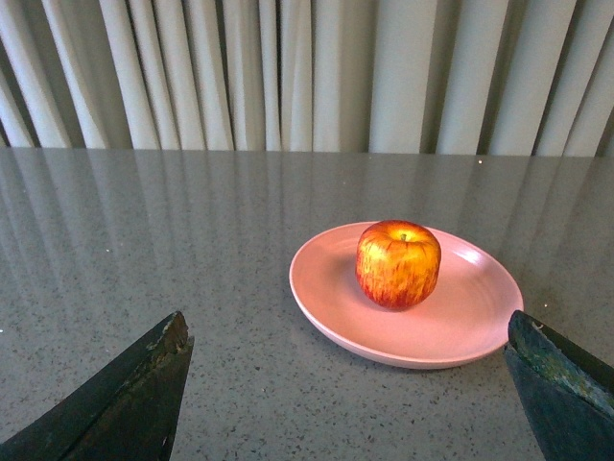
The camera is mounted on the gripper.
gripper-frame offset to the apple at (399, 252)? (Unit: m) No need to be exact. right: 0.06 m, down: 0.09 m, forward: 0.17 m
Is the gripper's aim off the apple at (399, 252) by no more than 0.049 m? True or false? false
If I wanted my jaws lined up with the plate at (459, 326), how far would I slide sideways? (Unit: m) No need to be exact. right: 0.12 m
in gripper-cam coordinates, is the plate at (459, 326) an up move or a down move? down
